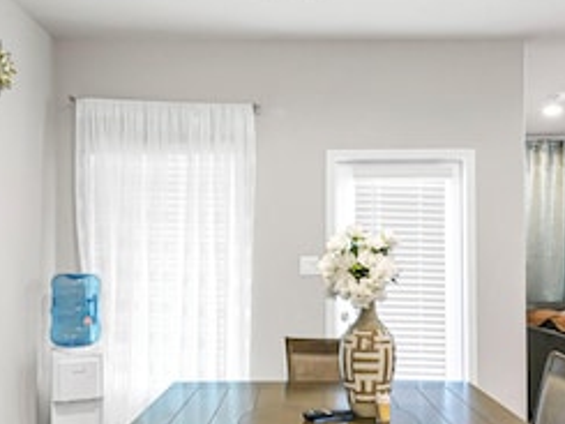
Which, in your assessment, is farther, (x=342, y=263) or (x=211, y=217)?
(x=211, y=217)

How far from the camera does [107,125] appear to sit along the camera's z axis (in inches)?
156

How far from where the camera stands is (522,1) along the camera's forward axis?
349 cm

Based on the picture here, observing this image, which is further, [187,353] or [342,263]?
[187,353]

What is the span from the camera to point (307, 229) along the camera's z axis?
399cm

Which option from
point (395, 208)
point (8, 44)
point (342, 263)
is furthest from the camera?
point (395, 208)

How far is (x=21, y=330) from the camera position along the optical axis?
11.5 feet

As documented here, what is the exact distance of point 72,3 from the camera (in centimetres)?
356

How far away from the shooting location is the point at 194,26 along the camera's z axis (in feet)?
12.7

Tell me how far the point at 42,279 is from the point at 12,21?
1.32 metres

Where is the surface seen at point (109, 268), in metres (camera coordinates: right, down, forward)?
(-0.97, 0.33, 3.86)

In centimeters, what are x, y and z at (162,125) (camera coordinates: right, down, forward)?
(-68, -47, 397)

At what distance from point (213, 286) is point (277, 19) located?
146 cm

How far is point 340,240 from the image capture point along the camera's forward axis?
2.04m

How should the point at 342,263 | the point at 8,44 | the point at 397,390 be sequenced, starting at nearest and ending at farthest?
the point at 342,263 → the point at 397,390 → the point at 8,44

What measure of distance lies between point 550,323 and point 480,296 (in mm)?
1911

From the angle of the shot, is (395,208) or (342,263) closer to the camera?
(342,263)

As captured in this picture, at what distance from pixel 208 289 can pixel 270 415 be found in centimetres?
183

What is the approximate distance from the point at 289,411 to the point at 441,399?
22.7 inches

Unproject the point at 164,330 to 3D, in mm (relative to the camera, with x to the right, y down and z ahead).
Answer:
(-664, 676, 3840)

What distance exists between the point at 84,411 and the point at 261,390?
1336mm

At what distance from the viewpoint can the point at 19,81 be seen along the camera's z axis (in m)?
3.58

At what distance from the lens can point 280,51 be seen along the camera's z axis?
411 cm
